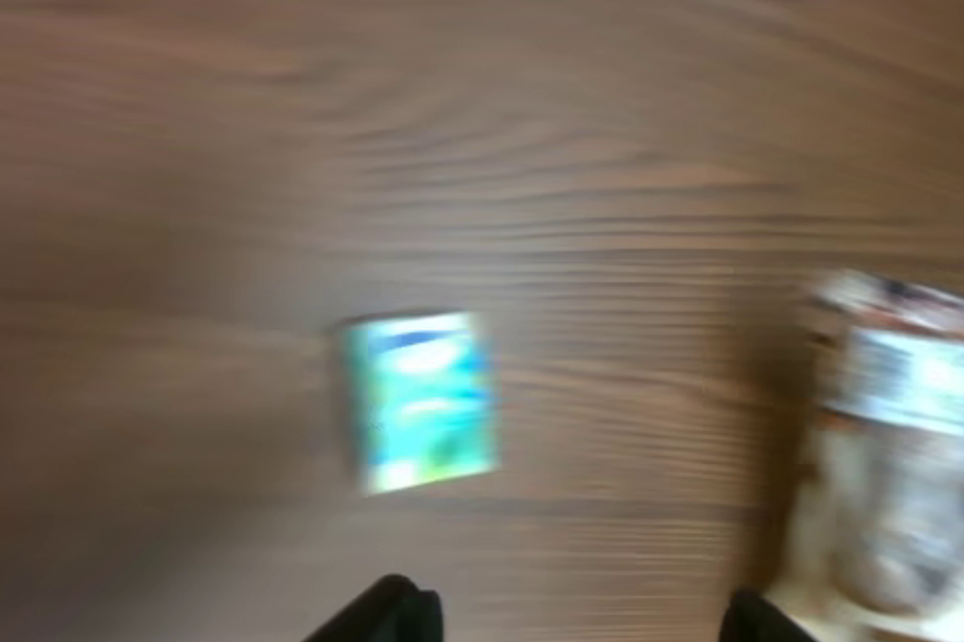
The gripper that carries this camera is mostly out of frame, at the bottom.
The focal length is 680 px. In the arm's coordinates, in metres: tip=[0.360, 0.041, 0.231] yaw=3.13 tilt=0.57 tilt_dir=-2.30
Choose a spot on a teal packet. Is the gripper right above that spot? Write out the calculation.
Teal packet: at (417, 360)
Where the gripper would land: (378, 431)
Offset right in the picture ~ 0.016 m
Offset up in the picture ~ 0.030 m
Picture right, in the arm's axes = (cos(yaw), sin(yaw)) = (cos(3.13), sin(3.13)) = (-1.000, 0.012)
Picture up, in the arm's axes = (-sin(yaw), cos(yaw)) = (-0.012, -1.000)
Move = offset right * picture right + offset up * picture up = 0.016 * (-1.000, 0.012) + 0.030 * (-0.012, -1.000) = (-0.016, -0.030) m
Target = tip + move = (0.360, 0.041) + (-0.016, -0.030) = (0.344, 0.011) m
Length of the move = sqrt((-0.016)**2 + (-0.030)**2) = 0.034 m
Lined up (within 0.02 m)? 0.034 >= 0.02, so no
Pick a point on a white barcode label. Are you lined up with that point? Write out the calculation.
White barcode label: at (914, 375)
Where the gripper would land: (378, 431)
Offset right in the picture ~ 0.225 m
Offset up in the picture ~ 0.026 m
Picture right, in the arm's axes = (cos(yaw), sin(yaw)) = (cos(3.13), sin(3.13)) = (-1.000, 0.012)
Picture up, in the arm's axes = (-sin(yaw), cos(yaw)) = (-0.012, -1.000)
Move = offset right * picture right + offset up * picture up = 0.225 * (-1.000, 0.012) + 0.026 * (-0.012, -1.000) = (-0.225, -0.023) m
Target = tip + move = (0.360, 0.041) + (-0.225, -0.023) = (0.135, 0.018) m
Length of the move = sqrt((-0.225)**2 + (-0.023)**2) = 0.226 m
Lined up (within 0.02 m)? 0.226 >= 0.02, so no
